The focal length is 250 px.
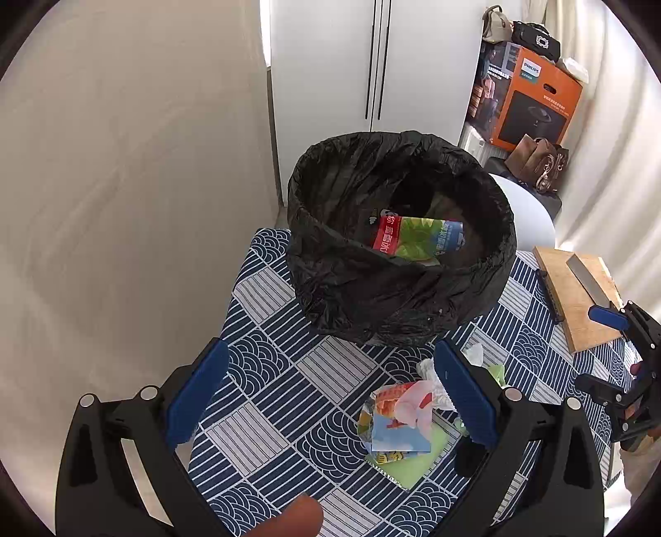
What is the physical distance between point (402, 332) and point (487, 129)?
1169 millimetres

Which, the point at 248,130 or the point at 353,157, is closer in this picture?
the point at 353,157

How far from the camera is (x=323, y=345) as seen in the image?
318 millimetres

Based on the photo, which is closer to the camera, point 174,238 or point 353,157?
point 353,157

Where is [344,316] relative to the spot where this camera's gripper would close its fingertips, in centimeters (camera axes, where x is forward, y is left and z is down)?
(8.2, -1.3, 0.5)

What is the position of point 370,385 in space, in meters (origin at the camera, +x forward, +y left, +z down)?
(0.286, -0.050, 0.143)

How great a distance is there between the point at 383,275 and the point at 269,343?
208 mm

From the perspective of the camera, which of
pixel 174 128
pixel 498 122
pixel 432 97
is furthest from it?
pixel 432 97

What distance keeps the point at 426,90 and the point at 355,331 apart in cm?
124.2

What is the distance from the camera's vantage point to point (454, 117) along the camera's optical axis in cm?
102.6

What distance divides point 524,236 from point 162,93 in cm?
87.4

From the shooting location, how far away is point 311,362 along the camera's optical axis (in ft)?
0.997

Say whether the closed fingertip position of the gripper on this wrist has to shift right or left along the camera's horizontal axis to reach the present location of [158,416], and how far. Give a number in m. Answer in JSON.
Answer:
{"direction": "left", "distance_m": 0.053}

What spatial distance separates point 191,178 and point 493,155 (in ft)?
4.108

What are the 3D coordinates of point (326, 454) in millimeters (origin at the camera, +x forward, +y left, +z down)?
(233, 4, 210)

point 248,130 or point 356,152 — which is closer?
point 356,152

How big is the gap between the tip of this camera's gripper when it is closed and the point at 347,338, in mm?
114

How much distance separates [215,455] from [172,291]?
0.375 m

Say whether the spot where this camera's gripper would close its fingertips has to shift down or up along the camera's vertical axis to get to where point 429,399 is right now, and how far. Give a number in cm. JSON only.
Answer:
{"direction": "down", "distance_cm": 10.9}

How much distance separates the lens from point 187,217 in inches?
20.58

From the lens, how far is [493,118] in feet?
2.672

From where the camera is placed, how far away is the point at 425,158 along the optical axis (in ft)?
0.983

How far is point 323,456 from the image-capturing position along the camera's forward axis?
0.758ft

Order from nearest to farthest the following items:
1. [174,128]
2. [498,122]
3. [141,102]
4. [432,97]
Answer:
[141,102]
[174,128]
[498,122]
[432,97]

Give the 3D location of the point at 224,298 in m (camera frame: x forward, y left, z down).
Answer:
(0.767, 0.338, 0.097)

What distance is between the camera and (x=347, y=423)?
25.7cm

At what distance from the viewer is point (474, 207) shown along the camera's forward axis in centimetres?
28.1
